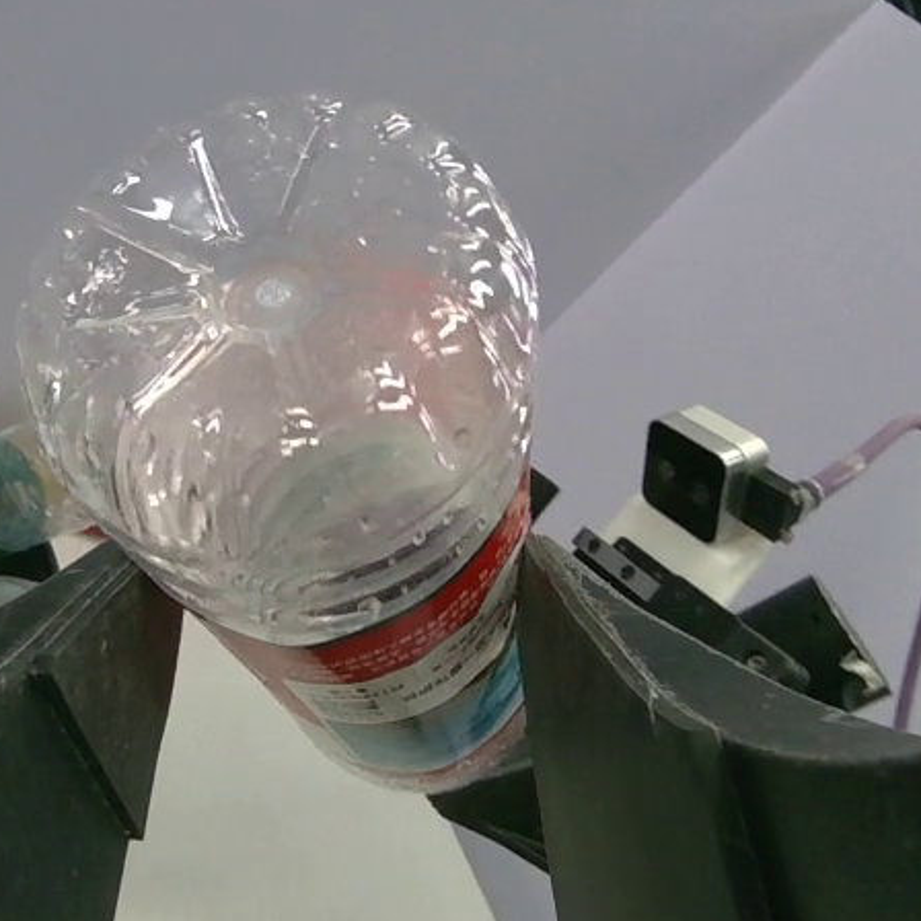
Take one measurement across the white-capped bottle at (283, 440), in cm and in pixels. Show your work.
True span ≈ 5.6 cm
Endpoints: (42, 432), (527, 449)
Span in the image = √((527 − 42)² + (449 − 432)²) = 485 px
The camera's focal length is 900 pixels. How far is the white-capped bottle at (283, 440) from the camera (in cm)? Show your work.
Distance = focal length × true span / span in the image = 900 × 5.6 / 485 = 10.4 cm
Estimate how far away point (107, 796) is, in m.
0.11
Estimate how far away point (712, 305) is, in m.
1.00
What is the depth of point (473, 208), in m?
0.11
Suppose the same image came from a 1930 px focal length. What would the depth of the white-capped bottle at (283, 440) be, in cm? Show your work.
Distance = focal length × true span / span in the image = 1930 × 5.6 / 485 = 22.3 cm
